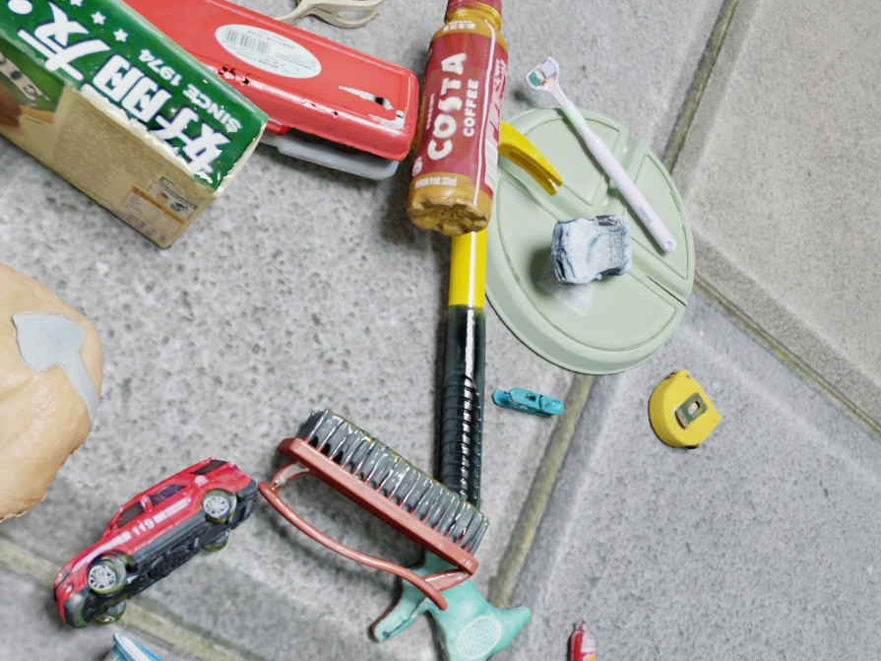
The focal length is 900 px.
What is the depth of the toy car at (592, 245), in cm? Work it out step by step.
Opposite edges: (551, 249), (631, 249)
Real size across the view: about 6.0 cm
Apparent size = 631 - 551 = 80 px
Depth = focal length * real size / apparent size = 900 * 6.0 / 80 = 67.5 cm
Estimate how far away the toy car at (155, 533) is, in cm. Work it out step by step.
Opposite edges: (59, 615), (254, 480)
Real size across the view: about 13.2 cm
Apparent size = sqrt((254 - 59)^2 + (615 - 480)^2) = 237 px
Depth = focal length * real size / apparent size = 900 * 13.2 / 237 = 50.1 cm
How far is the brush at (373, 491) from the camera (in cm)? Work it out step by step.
Opposite edges: (278, 447), (475, 572)
Real size across the view: about 14.4 cm
Apparent size = sqrt((475 - 278)^2 + (572 - 447)^2) = 233 px
Depth = focal length * real size / apparent size = 900 * 14.4 / 233 = 55.6 cm
